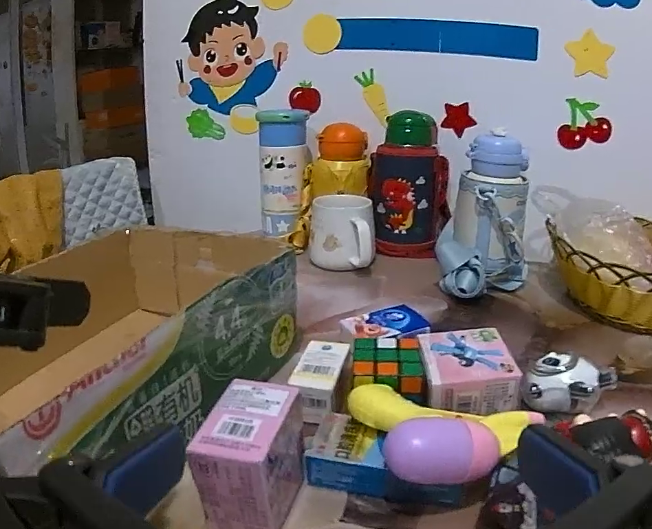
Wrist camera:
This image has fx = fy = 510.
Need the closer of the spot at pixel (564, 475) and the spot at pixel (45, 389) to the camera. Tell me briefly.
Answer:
It's the spot at pixel (564, 475).
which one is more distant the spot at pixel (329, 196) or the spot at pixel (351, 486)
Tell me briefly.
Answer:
The spot at pixel (329, 196), I'd say.
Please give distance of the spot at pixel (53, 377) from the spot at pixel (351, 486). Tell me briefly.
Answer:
Somewhere around 30.2 centimeters.
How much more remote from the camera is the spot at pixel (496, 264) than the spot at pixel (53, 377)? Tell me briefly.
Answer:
by 18.0 centimeters
